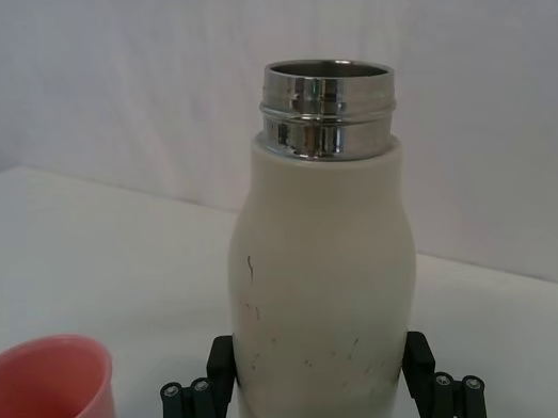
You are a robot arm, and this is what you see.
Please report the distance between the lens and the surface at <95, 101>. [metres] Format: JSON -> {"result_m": 0.553}
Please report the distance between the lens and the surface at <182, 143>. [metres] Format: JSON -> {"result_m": 0.520}
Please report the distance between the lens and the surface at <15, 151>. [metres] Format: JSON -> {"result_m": 0.677}
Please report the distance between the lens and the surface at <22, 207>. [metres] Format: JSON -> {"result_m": 0.570}
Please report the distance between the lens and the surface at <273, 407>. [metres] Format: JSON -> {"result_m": 0.145}
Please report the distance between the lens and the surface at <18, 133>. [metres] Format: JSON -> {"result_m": 0.653}
